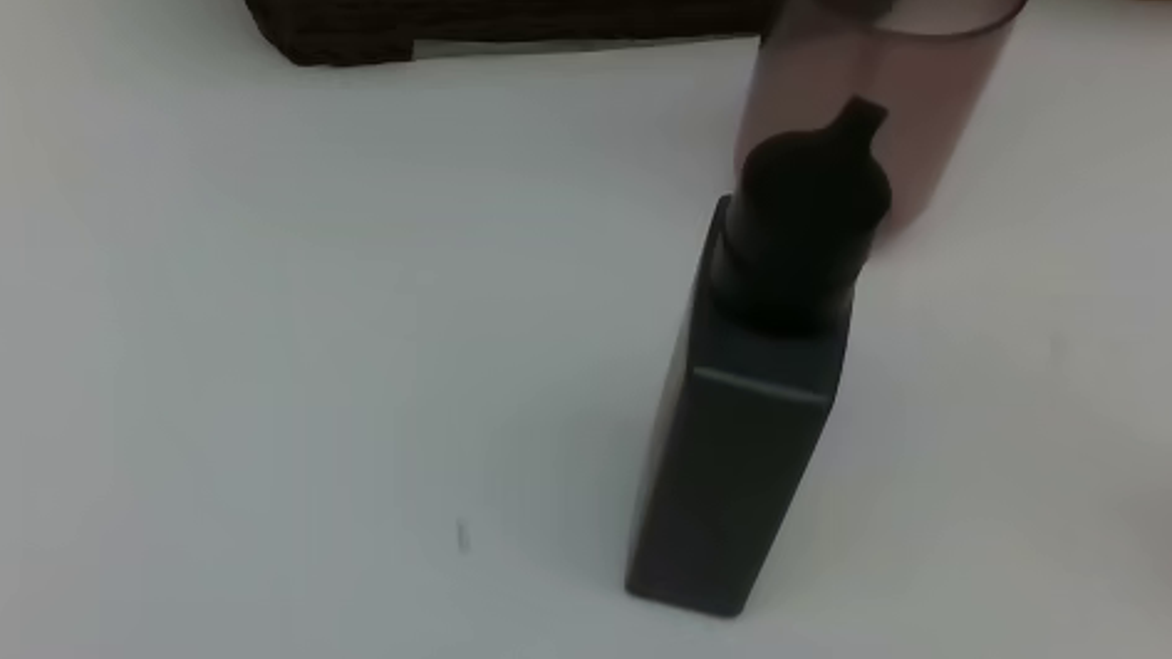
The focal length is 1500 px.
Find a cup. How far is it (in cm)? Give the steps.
Location: (875, 48)
Edge pixels: (779, 9), (979, 91)
Apparent size = sqrt((979 - 779)^2 + (91 - 9)^2) = 216 px
Physical size: about 6.3 cm
Distance from the camera = focal length * physical size / apparent size = 1500 * 6.3 / 216 = 43.8 cm
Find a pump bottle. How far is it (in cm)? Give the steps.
Location: (752, 417)
Edge pixels: (685, 329), (840, 373)
Apparent size = sqrt((840 - 685)^2 + (373 - 329)^2) = 161 px
Physical size: about 3.5 cm
Distance from the camera = focal length * physical size / apparent size = 1500 * 3.5 / 161 = 32.6 cm
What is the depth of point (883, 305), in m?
0.483
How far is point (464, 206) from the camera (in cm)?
50.0
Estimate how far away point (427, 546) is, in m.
0.421
